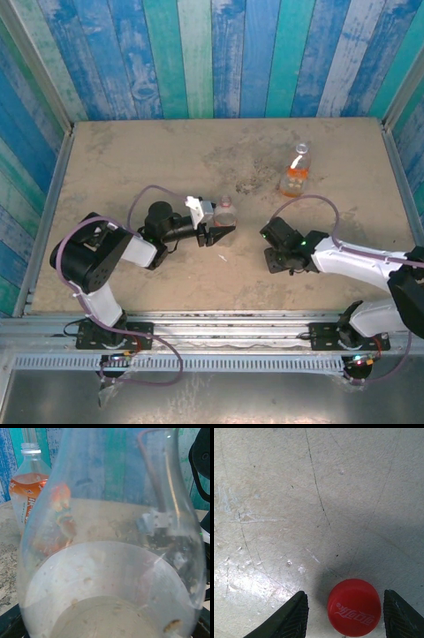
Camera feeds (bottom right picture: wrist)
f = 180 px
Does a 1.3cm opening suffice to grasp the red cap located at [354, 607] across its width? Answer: no
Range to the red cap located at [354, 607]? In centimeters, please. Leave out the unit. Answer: 9.3
